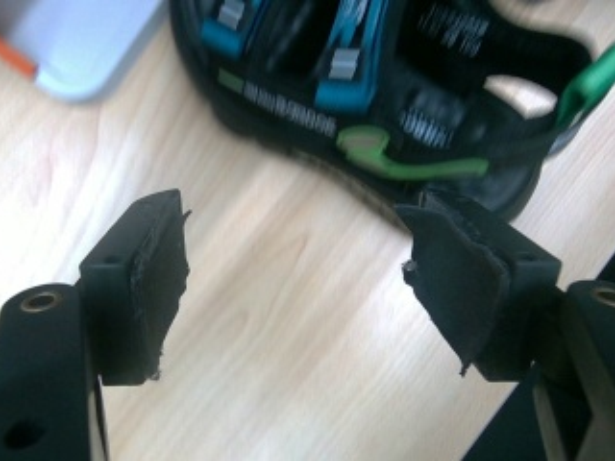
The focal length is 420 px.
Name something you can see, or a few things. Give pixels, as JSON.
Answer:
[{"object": "upright sandal", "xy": [385, 87]}]

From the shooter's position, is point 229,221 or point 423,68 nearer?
point 423,68

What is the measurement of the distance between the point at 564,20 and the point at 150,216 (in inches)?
9.03

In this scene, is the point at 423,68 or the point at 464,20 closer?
the point at 464,20

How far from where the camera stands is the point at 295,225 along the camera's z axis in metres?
0.209

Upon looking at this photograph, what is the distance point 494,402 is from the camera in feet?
0.686

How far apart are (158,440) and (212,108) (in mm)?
168

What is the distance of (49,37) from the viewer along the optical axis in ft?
0.651

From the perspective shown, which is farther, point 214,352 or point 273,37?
point 214,352

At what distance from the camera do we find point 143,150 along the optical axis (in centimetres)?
20.6

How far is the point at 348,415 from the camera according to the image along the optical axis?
0.206m

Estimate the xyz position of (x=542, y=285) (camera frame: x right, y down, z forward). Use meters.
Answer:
(0.041, 0.010, 0.076)

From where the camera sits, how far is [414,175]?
0.532 feet

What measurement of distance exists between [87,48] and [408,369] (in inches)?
8.87

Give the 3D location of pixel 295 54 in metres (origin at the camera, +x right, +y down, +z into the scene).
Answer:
(-0.005, -0.069, 0.162)

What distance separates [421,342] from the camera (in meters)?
0.209

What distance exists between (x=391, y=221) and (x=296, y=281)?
0.181 feet

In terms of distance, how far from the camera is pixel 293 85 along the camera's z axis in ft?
0.513
